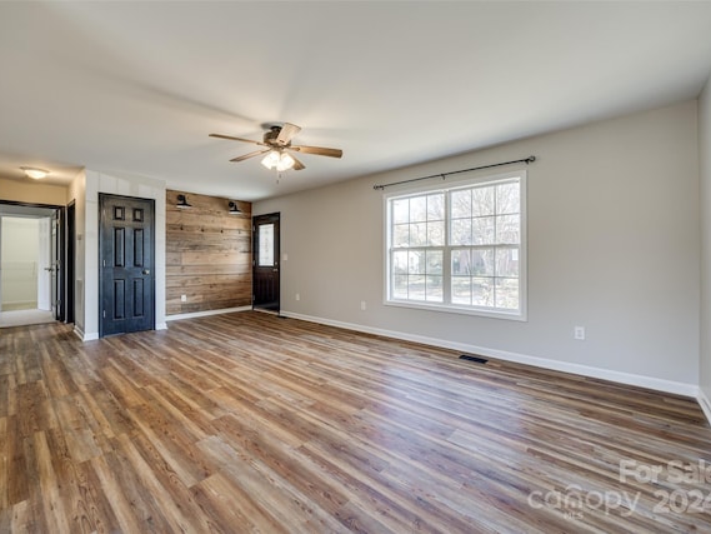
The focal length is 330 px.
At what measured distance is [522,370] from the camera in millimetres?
3386

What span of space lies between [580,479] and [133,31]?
3.47 m

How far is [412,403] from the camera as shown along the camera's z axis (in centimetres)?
264

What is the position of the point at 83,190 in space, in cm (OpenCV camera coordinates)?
(-389, -108, 463)

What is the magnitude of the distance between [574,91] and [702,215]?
55.2 inches

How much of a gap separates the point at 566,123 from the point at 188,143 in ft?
12.6

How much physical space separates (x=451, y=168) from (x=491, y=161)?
0.49m

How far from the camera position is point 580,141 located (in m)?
3.24

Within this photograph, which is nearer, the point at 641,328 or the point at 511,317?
the point at 641,328

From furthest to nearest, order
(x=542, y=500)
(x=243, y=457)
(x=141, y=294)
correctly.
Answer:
(x=141, y=294) → (x=243, y=457) → (x=542, y=500)

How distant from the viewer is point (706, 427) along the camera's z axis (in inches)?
90.1

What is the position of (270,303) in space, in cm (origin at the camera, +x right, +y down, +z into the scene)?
(-178, 76, 682)

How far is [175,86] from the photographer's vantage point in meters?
2.44

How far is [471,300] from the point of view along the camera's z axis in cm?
401

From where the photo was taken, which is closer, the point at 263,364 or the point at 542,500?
the point at 542,500

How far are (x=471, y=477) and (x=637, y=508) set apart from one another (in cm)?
73

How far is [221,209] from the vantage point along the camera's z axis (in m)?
6.72

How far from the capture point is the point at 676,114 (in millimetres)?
2806

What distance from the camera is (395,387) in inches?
117

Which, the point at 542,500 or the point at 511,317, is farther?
the point at 511,317

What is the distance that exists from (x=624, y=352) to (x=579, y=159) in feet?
6.05

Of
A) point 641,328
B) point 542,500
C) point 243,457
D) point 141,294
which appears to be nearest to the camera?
point 542,500

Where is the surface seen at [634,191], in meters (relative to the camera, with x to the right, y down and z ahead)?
(2.47, -0.66, 2.99)
